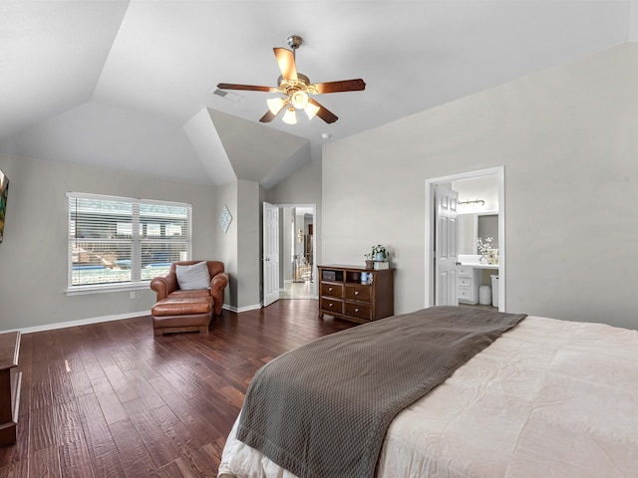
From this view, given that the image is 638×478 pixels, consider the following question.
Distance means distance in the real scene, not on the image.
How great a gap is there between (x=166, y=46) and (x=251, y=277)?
3.72m

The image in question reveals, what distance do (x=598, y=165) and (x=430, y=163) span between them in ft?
5.47

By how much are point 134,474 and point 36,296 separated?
12.6ft

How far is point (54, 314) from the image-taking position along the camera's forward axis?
423 centimetres

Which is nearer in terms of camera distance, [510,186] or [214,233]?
[510,186]

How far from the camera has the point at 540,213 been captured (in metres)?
3.07

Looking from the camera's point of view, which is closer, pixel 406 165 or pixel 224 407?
pixel 224 407

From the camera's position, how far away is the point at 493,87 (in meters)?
3.36

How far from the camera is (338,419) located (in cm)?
100

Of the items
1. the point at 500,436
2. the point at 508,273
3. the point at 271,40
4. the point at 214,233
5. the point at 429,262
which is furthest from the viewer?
the point at 214,233

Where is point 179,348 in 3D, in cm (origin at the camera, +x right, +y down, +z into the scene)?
(-162, 127, 347)

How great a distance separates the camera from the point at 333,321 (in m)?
4.66

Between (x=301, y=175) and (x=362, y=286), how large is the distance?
10.1 feet

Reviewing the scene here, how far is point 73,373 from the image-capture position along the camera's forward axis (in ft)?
9.13

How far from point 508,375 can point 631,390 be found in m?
0.38

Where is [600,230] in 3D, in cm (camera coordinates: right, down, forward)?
(260, -8, 275)

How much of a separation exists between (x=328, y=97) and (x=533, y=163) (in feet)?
7.87

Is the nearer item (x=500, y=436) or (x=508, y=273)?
(x=500, y=436)

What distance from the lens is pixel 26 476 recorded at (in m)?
1.57

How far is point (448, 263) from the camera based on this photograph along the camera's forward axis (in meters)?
4.31

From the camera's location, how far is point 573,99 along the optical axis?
2.89m

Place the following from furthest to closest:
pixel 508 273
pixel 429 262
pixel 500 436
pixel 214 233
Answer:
1. pixel 214 233
2. pixel 429 262
3. pixel 508 273
4. pixel 500 436

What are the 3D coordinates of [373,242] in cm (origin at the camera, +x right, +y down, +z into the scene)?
(84, 5, 462)
